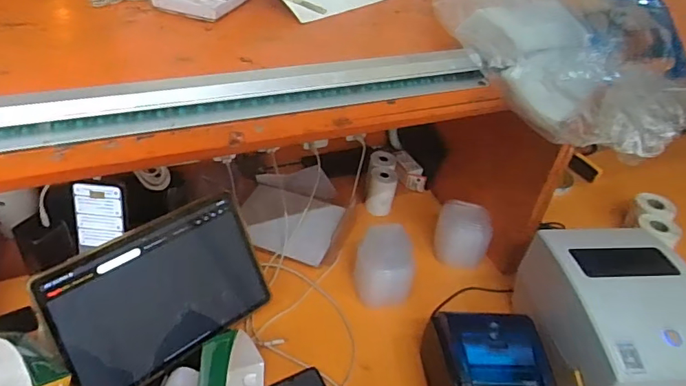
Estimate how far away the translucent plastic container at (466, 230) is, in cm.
79.6
